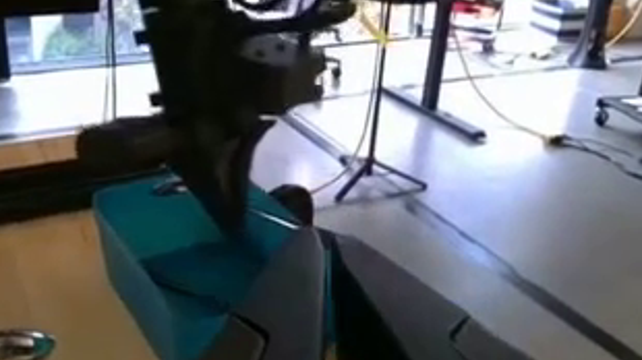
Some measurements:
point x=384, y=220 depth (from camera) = 247 cm
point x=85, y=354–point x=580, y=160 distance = 297 cm
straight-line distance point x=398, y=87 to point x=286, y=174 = 121 cm
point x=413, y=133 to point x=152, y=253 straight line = 276 cm
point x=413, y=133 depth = 324 cm
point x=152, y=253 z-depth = 55 cm
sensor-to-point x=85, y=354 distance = 45 cm
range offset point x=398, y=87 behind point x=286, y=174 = 96 cm
